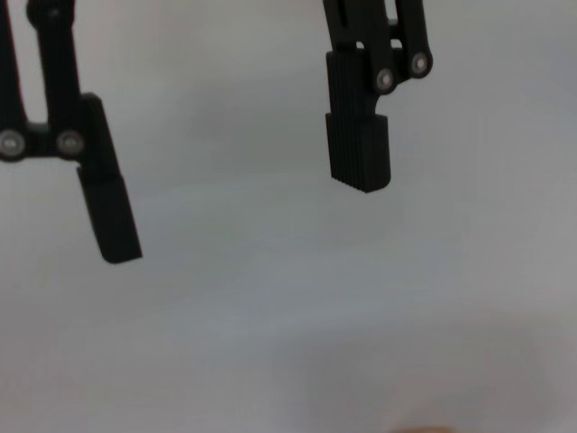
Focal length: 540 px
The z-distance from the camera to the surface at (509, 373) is 200 mm.
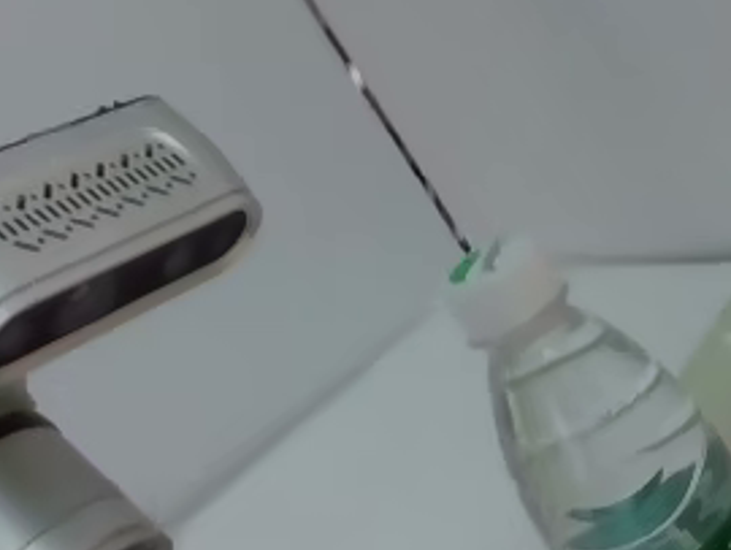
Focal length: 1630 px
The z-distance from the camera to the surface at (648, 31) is 770 mm.
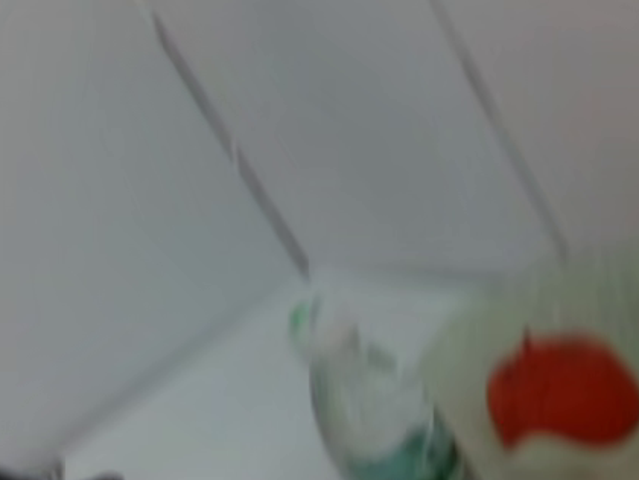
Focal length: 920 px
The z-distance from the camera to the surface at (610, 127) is 580 mm.
